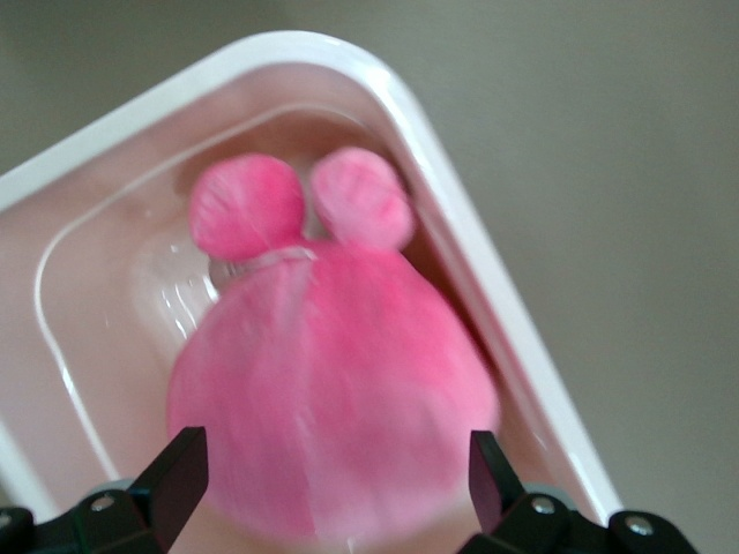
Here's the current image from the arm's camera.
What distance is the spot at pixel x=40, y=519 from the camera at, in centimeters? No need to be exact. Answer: About 21 centimeters
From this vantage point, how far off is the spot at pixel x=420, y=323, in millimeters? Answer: About 198 millimeters
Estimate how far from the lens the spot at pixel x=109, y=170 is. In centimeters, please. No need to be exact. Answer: About 21 centimeters
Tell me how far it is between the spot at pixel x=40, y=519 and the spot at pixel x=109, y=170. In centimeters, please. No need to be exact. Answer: About 17 centimeters
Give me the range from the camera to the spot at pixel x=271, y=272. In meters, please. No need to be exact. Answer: About 0.20 meters
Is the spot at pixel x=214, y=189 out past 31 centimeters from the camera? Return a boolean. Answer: False
